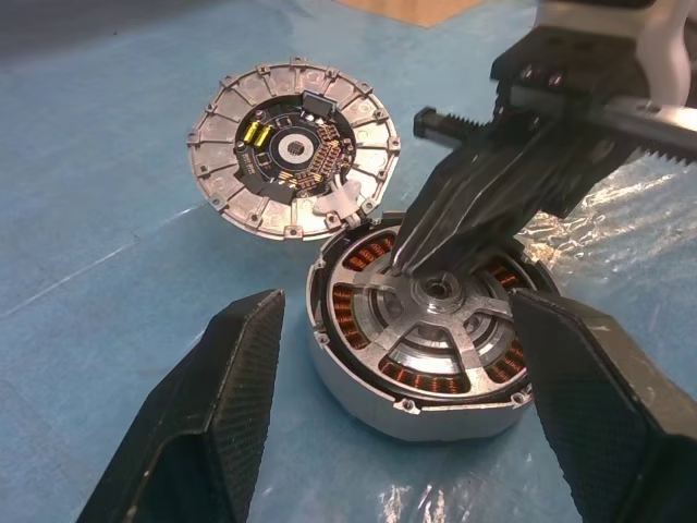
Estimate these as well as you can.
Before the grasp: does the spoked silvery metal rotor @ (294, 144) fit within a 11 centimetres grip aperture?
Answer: Yep
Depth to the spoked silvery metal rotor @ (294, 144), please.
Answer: 187 millimetres
